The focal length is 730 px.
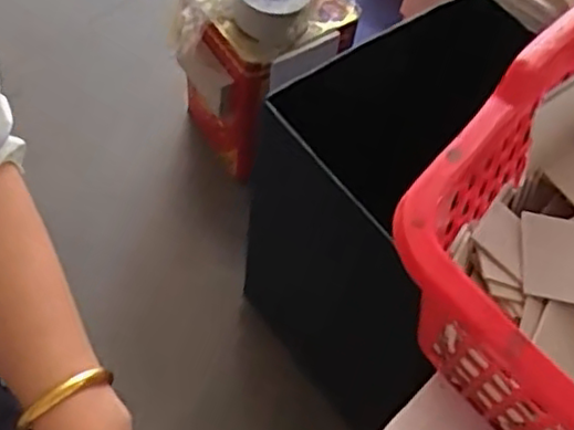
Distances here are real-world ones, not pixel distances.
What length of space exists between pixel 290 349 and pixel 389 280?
9.36 inches

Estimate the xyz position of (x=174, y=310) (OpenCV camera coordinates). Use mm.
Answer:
(-213, 179, 1390)

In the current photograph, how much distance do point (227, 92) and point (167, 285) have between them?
39.8 cm

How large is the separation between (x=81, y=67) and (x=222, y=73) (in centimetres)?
102.2

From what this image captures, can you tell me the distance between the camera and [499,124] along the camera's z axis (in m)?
0.407

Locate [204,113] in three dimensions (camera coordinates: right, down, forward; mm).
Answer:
(-167, -205, 1463)

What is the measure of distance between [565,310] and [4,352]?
325 mm

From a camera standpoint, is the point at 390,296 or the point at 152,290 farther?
the point at 152,290

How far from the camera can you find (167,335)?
1.390m

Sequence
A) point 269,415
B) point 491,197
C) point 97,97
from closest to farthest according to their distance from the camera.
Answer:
point 491,197 → point 269,415 → point 97,97

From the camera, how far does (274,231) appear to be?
128.2 cm

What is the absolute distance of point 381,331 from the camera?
1198 mm

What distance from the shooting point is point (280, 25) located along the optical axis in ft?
3.739

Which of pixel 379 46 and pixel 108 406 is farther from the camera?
pixel 379 46

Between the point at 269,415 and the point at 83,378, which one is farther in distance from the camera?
the point at 269,415

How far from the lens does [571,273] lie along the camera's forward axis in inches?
17.54

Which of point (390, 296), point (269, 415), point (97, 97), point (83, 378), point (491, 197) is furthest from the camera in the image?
point (97, 97)

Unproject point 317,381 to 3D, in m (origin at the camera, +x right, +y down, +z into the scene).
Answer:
(0.052, 0.282, 1.260)

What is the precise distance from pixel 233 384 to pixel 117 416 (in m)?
0.926

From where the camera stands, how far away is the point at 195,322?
53.80 inches

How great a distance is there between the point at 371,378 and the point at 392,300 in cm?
14.0

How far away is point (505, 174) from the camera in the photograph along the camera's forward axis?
0.473 meters

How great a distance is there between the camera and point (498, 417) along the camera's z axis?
0.444 meters
